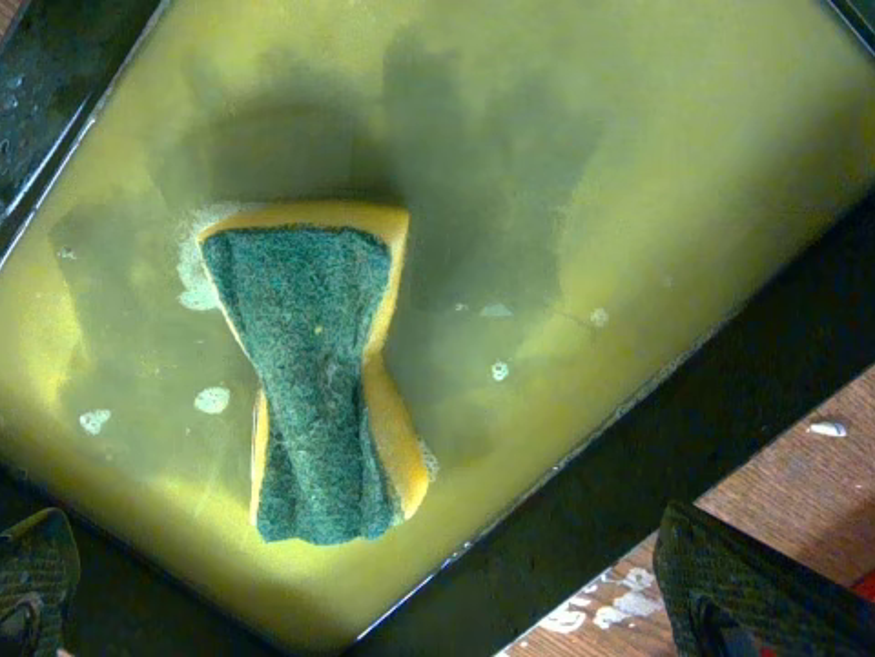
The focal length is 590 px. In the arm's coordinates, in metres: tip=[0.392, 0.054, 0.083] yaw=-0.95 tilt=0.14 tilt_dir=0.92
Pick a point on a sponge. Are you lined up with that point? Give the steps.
Sponge: at (305, 258)
Going straight down, the gripper lands at: (374, 392)
Gap right in the picture: about -0.017 m
Gap up in the picture: about 0.034 m
Picture right, in the arm's axes = (cos(yaw), sin(yaw)) = (cos(-0.95), sin(-0.95)) = (0.582, -0.813)
Picture up, in the arm's axes = (-sin(yaw), cos(yaw)) = (0.813, 0.582)
Move = gap right * picture right + gap up * picture up = -0.017 * (0.582, -0.813) + 0.034 * (0.813, 0.582) = (0.018, 0.034) m
Goal = tip + move = (0.392, 0.054) + (0.018, 0.034) = (0.410, 0.088) m
Length of the move = sqrt(0.018^2 + 0.034^2) = 0.038 m
Lined up (within 0.02 m)? 0.038 >= 0.02, so no
